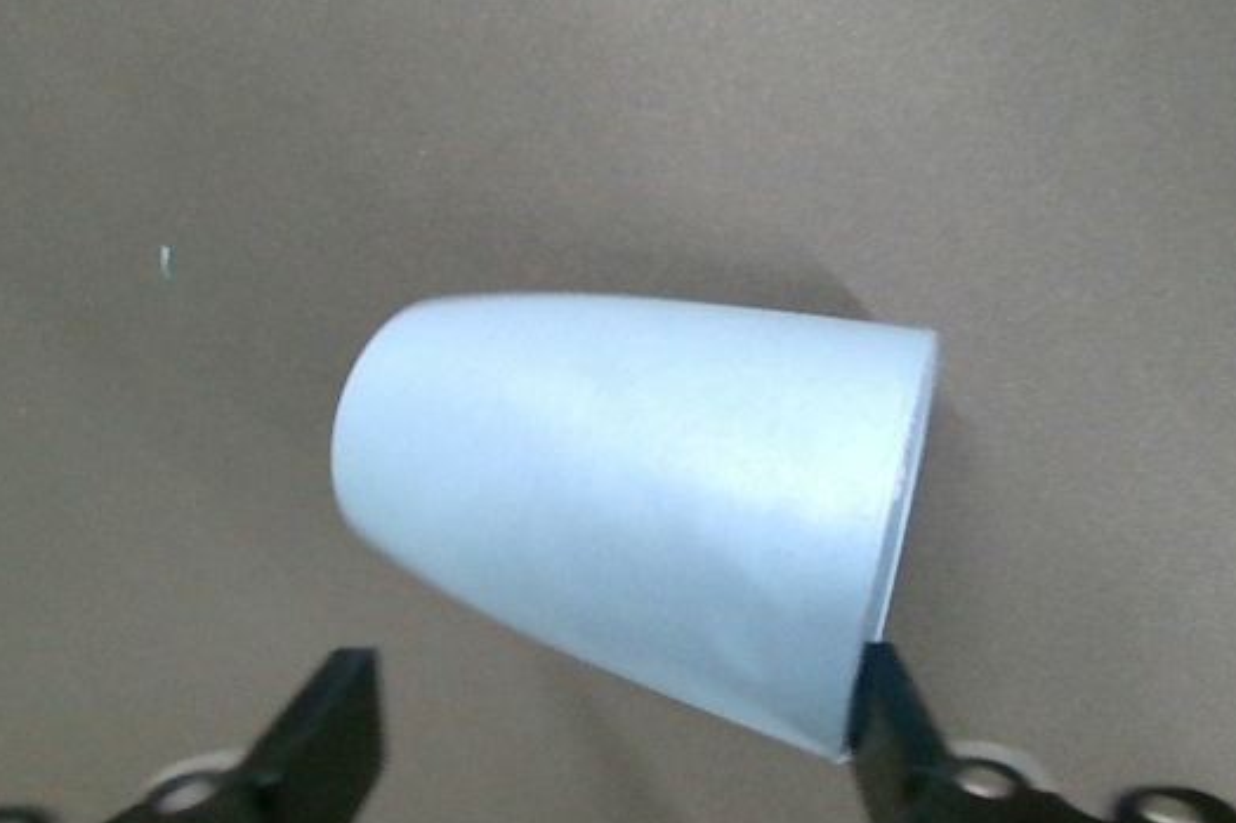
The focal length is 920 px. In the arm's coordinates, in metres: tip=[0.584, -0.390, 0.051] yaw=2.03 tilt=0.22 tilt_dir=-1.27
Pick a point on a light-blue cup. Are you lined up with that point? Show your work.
Light-blue cup: at (663, 486)
Spot straight below the gripper: (681, 617)
Gap right in the picture ≈ 0.015 m
Gap up in the picture ≈ 0.045 m
Picture right, in the arm's axes = (cos(yaw), sin(yaw)) = (cos(2.03), sin(2.03)) = (-0.443, 0.896)
Picture up, in the arm's axes = (-sin(yaw), cos(yaw)) = (-0.896, -0.443)
Move = gap right * picture right + gap up * picture up = 0.015 * (-0.443, 0.896) + 0.045 * (-0.896, -0.443) = (-0.047, -0.006) m
New position = tip + move = (0.584, -0.390) + (-0.047, -0.006) = (0.537, -0.396) m
Distance to move = sqrt((-0.047)^2 + (-0.006)^2) = 0.047 m
Lined up (within 0.02 m)? 0.047 >= 0.02, so no
